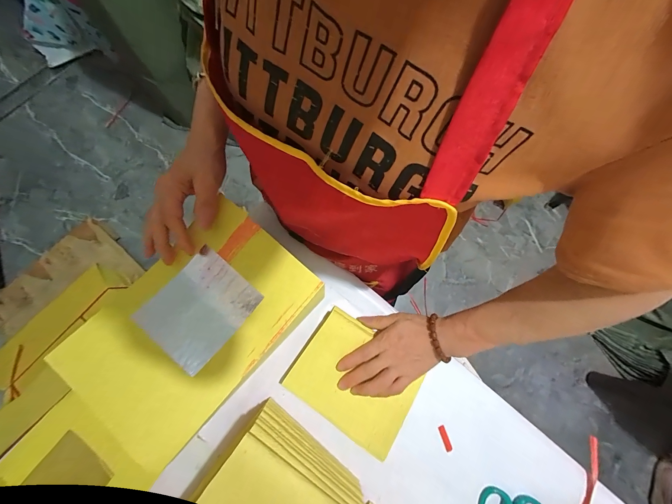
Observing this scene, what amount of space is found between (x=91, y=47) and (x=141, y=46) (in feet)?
2.720

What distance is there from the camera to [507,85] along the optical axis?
4.97 inches

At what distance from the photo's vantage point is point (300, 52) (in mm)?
158

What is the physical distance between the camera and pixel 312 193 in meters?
0.223

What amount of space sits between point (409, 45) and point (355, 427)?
39.2 centimetres

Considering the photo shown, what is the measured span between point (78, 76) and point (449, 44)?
7.293ft

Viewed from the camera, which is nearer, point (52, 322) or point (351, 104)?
point (351, 104)

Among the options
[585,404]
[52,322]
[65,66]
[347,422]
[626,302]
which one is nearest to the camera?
[626,302]

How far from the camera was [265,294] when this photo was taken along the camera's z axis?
30.3 cm

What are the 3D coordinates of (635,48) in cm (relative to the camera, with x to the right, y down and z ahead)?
(12.0, -8.1, 11.4)

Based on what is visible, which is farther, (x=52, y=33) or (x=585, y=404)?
(x=52, y=33)

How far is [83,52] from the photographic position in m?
1.528

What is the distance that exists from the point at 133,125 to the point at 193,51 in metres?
0.658

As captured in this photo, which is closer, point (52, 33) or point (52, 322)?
point (52, 322)

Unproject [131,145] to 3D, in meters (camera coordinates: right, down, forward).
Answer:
(-1.057, -0.549, 1.475)

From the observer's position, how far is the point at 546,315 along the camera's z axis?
0.290 metres

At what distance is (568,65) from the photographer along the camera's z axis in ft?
0.394

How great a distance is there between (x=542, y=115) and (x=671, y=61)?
4.3cm

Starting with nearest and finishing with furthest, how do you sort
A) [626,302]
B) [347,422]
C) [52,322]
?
[626,302]
[347,422]
[52,322]

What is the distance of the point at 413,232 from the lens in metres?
0.219

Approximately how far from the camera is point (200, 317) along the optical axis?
0.994 ft

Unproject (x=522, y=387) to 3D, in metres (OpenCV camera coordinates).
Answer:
(0.823, 0.596, 1.256)

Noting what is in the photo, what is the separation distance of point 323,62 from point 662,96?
15.6cm
